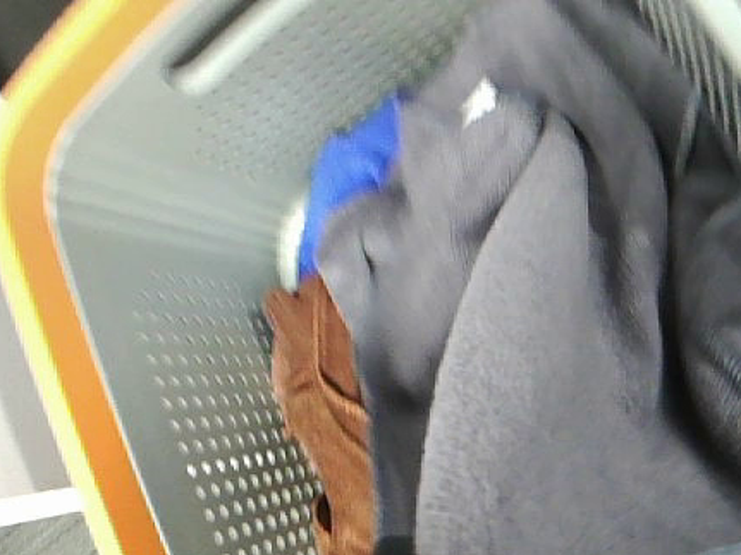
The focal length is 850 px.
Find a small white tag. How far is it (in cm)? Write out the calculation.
Location: (477, 103)
Edges: (463, 119), (494, 87)
Apparent size = sqrt((494 - 463)^2 + (119 - 87)^2) = 45 px
Real size ≈ 1.7 cm
Depth = focal length * real size / apparent size = 850 * 1.7 / 45 = 32.1 cm
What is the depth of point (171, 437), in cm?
36.0
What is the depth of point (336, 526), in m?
0.403
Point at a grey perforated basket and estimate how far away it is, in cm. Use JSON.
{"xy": [165, 344], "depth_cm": 38.5}
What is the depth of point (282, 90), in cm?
38.1
